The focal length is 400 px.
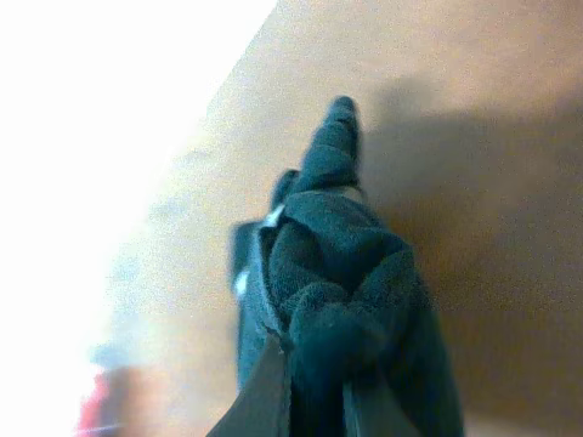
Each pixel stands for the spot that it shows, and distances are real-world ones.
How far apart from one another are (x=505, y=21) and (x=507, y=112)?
55mm

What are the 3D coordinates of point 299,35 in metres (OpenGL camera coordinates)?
(0.007, 0.160, -0.344)

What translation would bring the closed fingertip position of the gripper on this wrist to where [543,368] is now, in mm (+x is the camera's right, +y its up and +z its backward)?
(92, -25, -52)

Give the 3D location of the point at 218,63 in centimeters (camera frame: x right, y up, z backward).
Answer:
(-8.1, 17.2, -44.2)

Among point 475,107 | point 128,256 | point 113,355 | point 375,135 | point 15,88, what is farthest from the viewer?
point 128,256

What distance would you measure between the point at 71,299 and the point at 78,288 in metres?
0.027

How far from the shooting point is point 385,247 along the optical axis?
0.098 m

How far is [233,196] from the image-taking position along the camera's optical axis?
349mm

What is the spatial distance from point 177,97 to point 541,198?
397 millimetres

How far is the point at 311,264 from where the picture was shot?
9.8 centimetres

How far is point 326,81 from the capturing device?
29.8 centimetres

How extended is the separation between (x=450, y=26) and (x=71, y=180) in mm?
439

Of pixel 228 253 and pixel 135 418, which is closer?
pixel 228 253

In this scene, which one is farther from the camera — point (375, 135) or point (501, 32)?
point (375, 135)

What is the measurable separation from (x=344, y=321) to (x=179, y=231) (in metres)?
0.356

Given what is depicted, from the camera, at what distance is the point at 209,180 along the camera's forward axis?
1.284 ft

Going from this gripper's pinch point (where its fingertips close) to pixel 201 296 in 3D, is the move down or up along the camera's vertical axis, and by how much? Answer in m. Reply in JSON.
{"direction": "down", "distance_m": 0.033}

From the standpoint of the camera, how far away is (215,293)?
33.0 cm

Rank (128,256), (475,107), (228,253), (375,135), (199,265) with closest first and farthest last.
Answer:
(475,107)
(375,135)
(228,253)
(199,265)
(128,256)

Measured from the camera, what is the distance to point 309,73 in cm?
31.7

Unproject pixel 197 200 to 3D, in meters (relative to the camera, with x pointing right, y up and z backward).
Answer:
(-0.092, 0.017, -0.398)

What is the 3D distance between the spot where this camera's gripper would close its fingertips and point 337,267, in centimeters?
2.3

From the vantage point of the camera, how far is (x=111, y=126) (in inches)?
17.79

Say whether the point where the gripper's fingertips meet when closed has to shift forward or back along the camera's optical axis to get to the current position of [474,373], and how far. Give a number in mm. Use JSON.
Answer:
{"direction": "forward", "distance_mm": 71}

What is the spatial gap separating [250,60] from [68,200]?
0.937 ft

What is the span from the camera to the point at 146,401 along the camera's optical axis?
365 millimetres

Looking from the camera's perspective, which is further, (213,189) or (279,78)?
(213,189)
